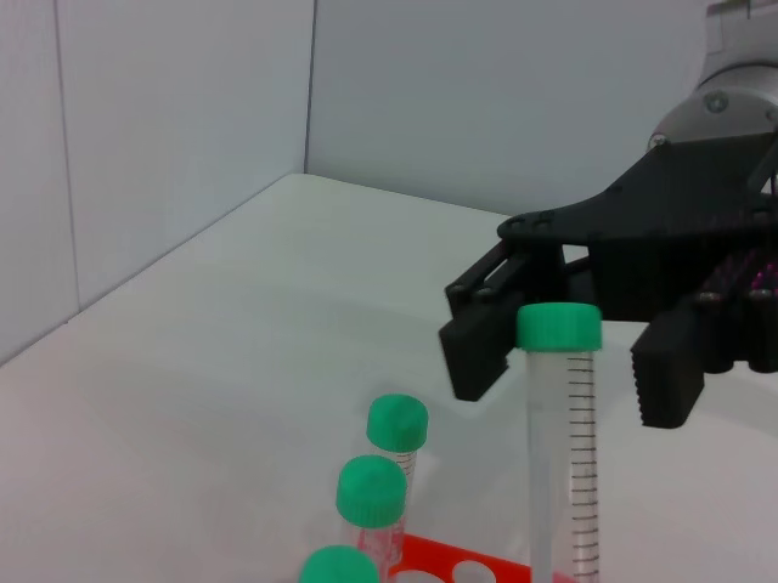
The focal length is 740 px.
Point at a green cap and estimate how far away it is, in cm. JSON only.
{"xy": [371, 485], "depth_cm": 21.9}
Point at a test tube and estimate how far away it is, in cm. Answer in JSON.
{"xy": [398, 418], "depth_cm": 25.1}
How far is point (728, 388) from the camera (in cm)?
52.3
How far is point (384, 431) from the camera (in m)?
0.249
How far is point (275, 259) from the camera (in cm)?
61.4
